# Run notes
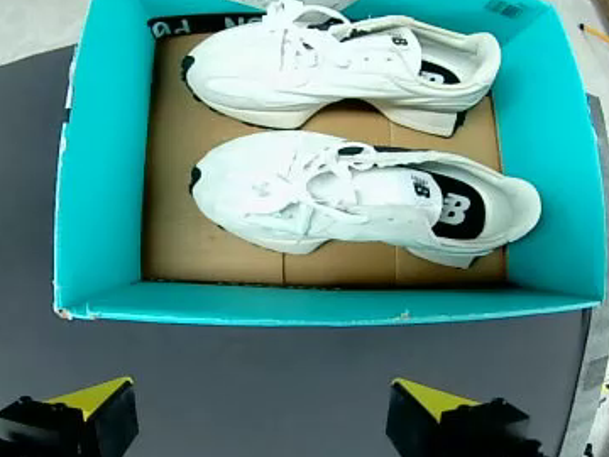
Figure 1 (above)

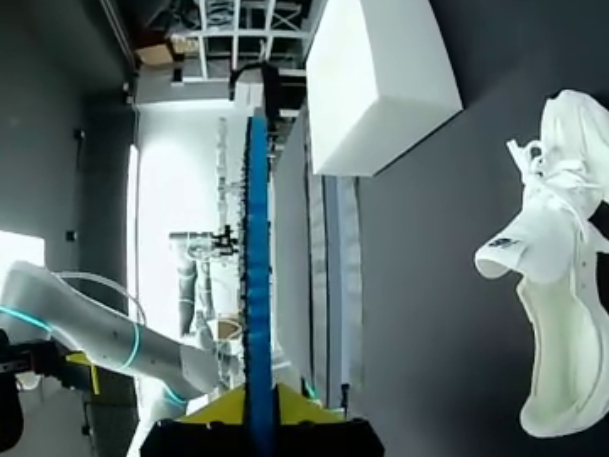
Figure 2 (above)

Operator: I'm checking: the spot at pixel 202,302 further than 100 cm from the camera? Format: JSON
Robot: {"estimate": true}
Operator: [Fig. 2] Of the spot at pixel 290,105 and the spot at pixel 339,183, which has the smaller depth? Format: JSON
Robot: {"estimate": "spot at pixel 339,183"}
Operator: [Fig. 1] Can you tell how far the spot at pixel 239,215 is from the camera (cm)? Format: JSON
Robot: {"estimate_cm": 26.3}
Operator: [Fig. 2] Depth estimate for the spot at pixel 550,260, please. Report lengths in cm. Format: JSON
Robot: {"estimate_cm": 19.3}
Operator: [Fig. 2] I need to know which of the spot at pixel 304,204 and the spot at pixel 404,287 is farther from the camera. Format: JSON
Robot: {"estimate": "spot at pixel 304,204"}
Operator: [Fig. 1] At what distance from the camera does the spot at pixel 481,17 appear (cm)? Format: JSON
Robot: {"estimate_cm": 28.3}
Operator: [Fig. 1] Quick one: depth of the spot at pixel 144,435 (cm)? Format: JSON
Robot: {"estimate_cm": 31.1}
